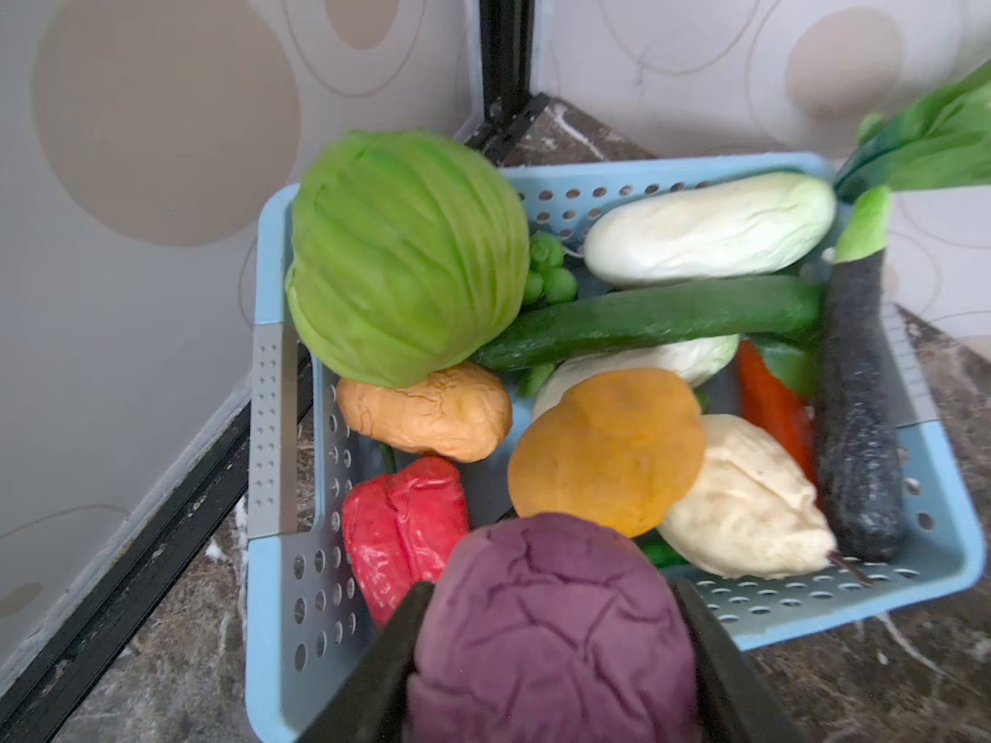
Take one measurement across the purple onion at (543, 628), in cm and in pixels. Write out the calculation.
Physical size ≈ 4.6 cm
Endpoints: (421, 628), (687, 628)
Size in the image = 687 - 421 = 266 px
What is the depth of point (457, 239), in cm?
13.8
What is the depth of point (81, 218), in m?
0.160
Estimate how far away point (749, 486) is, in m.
0.185
